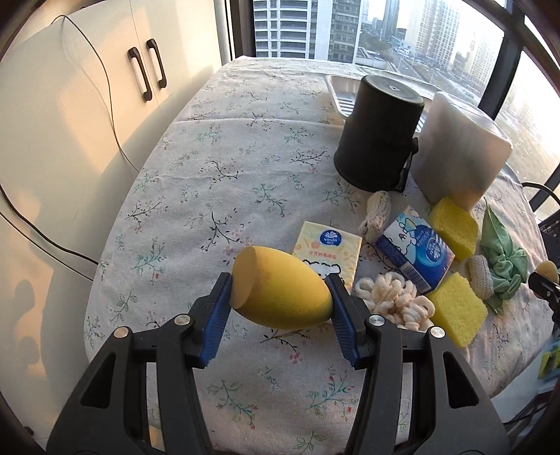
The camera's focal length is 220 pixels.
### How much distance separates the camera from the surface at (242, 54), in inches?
~24.5 inches

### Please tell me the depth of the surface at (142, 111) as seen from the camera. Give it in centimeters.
~34.4 centimeters

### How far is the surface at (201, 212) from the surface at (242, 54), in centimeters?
~74.9 centimeters

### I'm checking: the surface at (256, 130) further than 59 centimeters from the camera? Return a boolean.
false

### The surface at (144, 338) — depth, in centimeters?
~6.3 centimeters

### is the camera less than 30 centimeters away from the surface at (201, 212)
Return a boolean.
true

